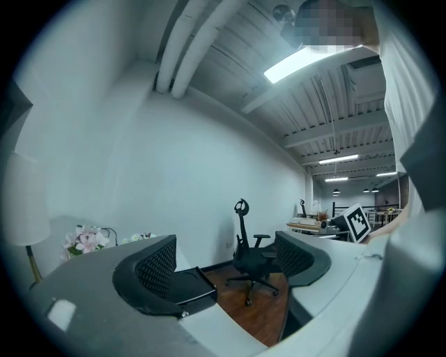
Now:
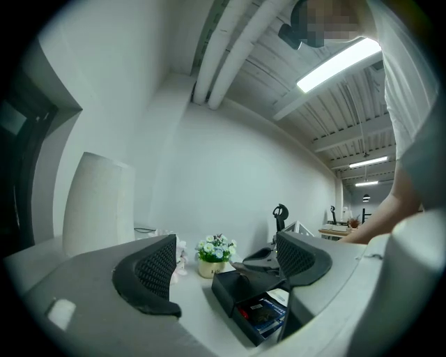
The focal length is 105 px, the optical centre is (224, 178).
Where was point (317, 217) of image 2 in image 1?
[286, 211]
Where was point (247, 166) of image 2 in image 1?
[210, 159]
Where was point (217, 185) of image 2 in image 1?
[175, 179]
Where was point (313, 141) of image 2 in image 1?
[283, 137]
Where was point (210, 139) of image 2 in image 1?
[170, 130]
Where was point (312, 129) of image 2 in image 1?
[283, 125]
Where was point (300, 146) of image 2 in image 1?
[269, 141]
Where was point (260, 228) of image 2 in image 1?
[224, 224]
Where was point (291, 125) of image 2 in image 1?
[261, 120]
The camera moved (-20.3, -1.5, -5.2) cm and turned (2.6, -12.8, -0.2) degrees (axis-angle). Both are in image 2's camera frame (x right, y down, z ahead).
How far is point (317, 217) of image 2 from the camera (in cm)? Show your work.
Match in image 1: (286, 211)
Lens distortion: too large to triangulate
Depth ≈ 213.7 cm
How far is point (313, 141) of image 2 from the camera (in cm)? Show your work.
Match in image 1: (283, 137)
Lens distortion: too large to triangulate
Depth ≈ 222.1 cm
